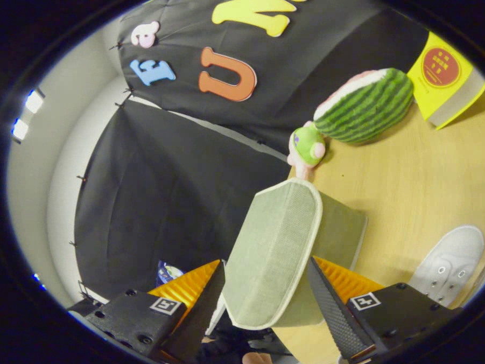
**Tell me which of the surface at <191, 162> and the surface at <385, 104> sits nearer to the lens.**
the surface at <385, 104>

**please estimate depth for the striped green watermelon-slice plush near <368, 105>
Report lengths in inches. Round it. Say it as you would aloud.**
nine inches

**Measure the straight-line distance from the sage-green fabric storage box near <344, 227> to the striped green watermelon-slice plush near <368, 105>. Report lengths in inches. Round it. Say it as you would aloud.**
eleven inches

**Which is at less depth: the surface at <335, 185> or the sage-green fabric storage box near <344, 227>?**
the sage-green fabric storage box near <344, 227>

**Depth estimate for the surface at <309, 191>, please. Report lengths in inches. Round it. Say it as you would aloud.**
eight inches

